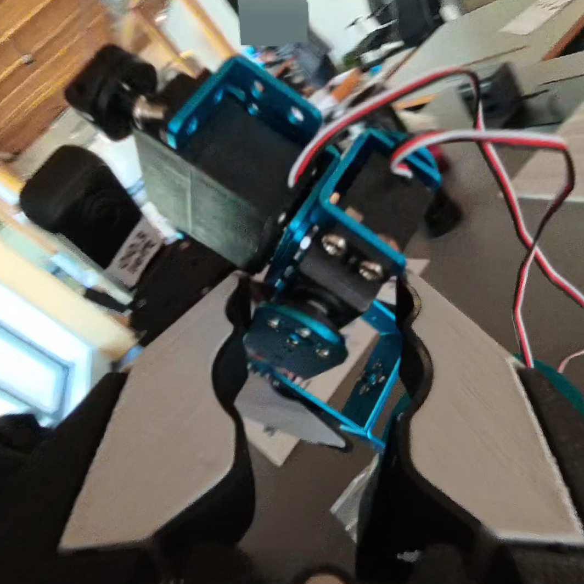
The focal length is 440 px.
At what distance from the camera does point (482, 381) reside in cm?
8.4

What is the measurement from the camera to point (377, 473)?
0.338 metres

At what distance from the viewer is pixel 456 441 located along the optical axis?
7.2 centimetres

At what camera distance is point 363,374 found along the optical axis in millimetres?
216

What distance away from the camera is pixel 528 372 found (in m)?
0.086

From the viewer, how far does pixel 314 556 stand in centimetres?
33.8

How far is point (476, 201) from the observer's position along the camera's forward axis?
0.529 metres

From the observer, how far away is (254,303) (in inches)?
5.09
